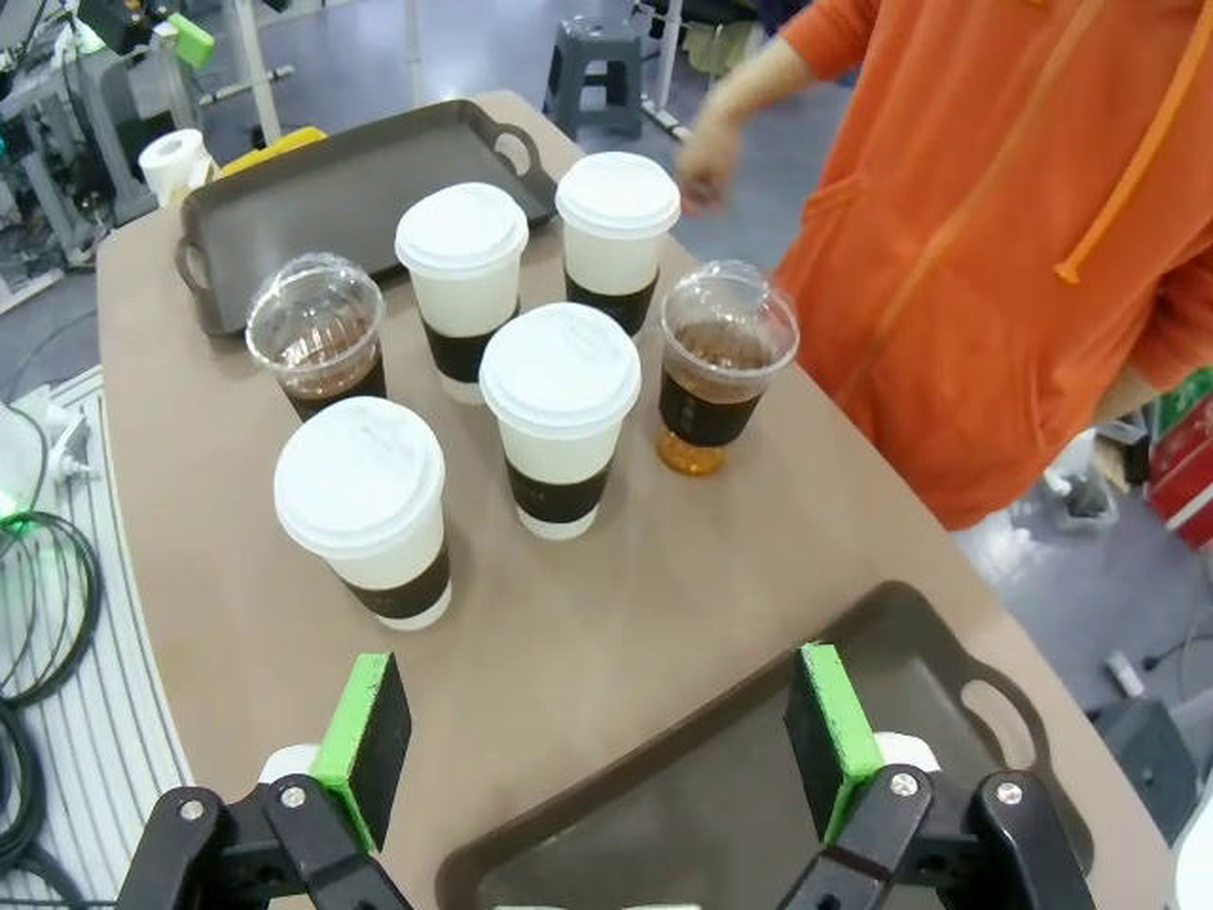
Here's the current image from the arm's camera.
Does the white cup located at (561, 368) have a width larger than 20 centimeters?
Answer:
no
